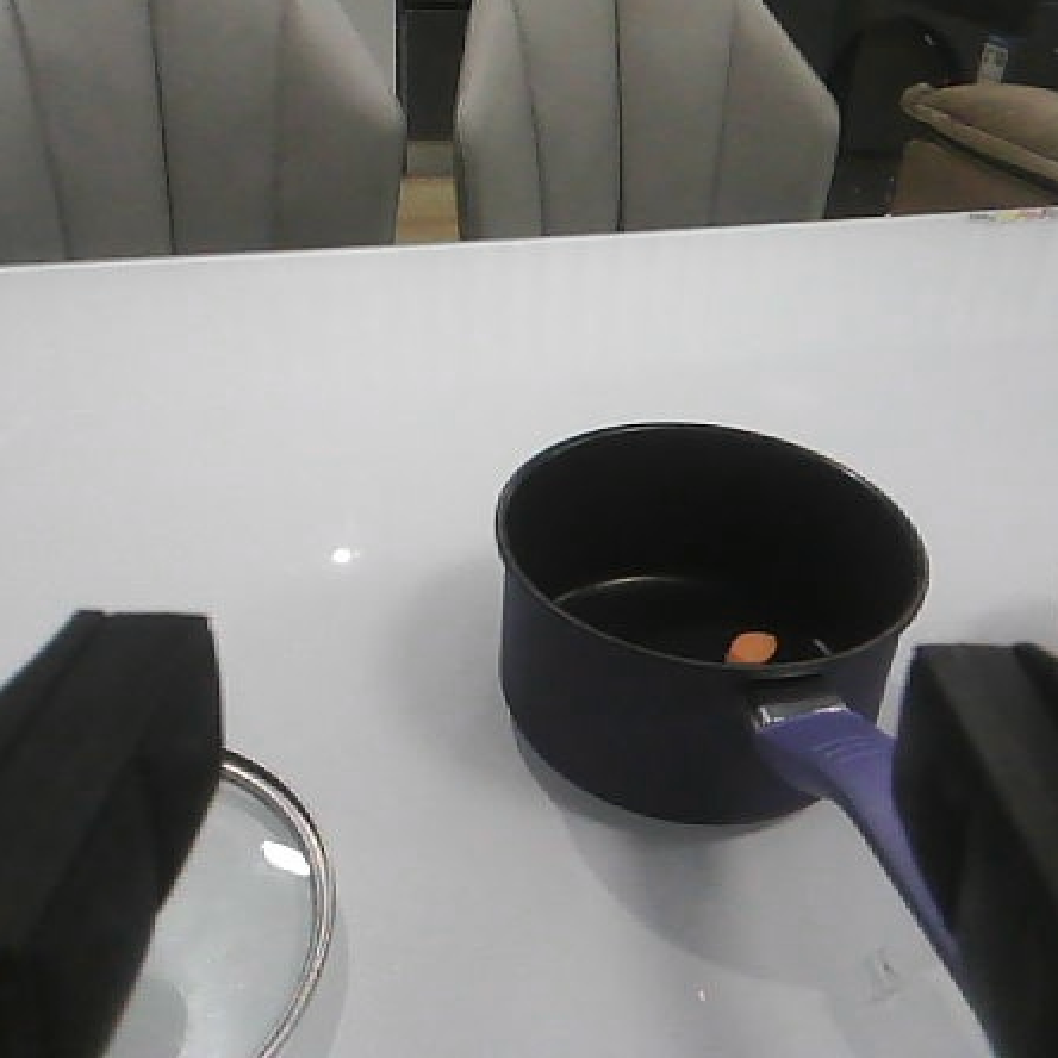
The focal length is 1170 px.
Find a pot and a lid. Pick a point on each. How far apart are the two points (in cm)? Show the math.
Pot: pixel (711, 611), depth ≈ 55.2 cm
Lid: pixel (263, 906), depth ≈ 40.5 cm
Gap across the image ≈ 18.9 cm
Depth gap = 55.2 - 40.5 = 14.7 cm
Distance = √(gap across the image² + depth gap²) = √(18.9² + 14.7²) = 23.9 cm
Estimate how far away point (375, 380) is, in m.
0.74
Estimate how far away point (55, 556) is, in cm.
56.2
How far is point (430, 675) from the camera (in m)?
0.51
